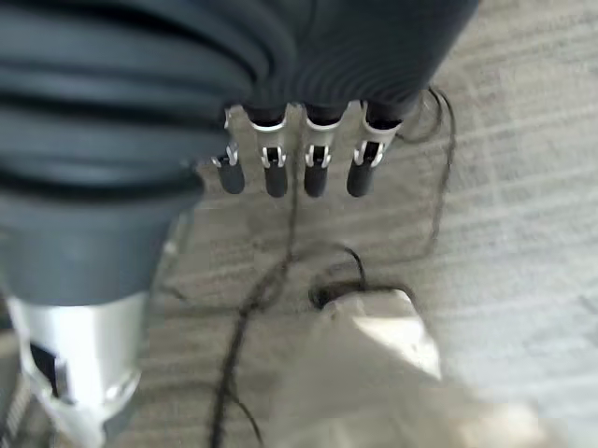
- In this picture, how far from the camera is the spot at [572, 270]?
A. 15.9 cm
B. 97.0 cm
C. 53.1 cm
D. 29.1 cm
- C
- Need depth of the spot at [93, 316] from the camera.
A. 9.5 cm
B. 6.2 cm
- B
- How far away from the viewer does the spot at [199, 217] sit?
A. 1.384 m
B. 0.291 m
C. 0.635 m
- C
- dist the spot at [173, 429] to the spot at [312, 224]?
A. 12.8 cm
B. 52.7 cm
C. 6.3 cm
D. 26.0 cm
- B
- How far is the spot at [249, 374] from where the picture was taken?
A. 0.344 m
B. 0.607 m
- B
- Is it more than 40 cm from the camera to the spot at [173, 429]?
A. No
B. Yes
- B
